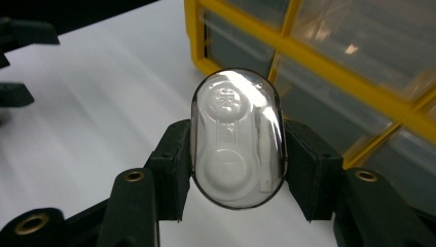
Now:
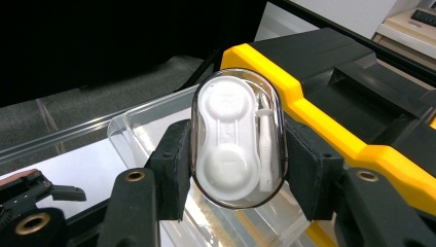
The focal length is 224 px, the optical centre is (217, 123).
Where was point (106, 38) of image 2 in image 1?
out of view
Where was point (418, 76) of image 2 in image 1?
out of view
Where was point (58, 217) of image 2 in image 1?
on the gripper
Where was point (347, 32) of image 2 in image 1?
out of view
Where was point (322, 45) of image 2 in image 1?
out of view
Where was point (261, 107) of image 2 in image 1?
moved
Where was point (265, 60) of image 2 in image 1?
out of view
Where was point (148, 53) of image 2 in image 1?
out of view
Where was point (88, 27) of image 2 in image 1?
out of view
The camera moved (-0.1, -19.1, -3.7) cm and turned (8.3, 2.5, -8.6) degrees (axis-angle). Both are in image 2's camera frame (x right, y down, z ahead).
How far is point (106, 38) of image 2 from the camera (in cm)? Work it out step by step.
In image 1: out of view, so can't triangulate
Depth: about 119.8 cm
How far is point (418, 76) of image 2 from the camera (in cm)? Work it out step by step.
In image 1: out of view, so can't triangulate
Depth: about 80.0 cm
